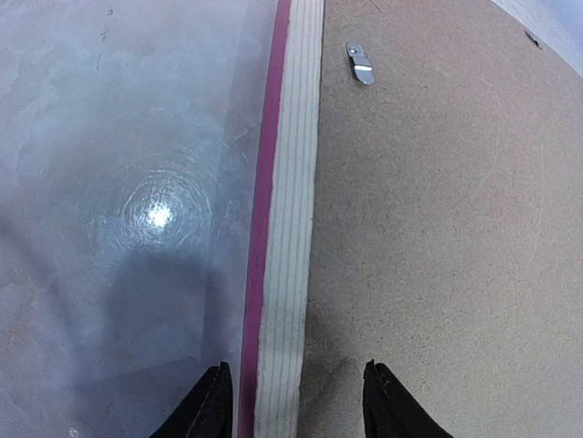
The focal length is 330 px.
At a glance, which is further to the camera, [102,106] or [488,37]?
[488,37]

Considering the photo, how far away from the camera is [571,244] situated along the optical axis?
0.605ft

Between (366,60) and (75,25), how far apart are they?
0.131 metres

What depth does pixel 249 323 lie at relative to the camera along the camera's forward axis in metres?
0.093

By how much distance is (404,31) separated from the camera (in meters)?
0.159

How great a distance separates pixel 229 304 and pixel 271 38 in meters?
0.108

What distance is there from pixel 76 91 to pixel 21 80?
1.02 inches

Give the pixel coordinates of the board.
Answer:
(441, 226)

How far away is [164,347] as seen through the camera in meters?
0.096

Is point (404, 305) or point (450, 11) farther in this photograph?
point (450, 11)

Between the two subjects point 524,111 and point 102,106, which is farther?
point 524,111

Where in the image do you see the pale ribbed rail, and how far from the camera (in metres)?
(290, 207), 0.100 metres

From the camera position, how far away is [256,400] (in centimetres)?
8.8

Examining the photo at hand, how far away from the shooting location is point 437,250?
137 millimetres

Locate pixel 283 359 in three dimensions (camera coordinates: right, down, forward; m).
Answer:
(-0.003, 0.042, 0.093)

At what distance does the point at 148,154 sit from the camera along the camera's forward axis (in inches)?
4.06

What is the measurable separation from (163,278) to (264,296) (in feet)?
0.112

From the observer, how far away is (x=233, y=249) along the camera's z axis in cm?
11.0

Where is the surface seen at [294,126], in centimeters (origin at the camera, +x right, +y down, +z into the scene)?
(0.1, -3.0, 10.4)
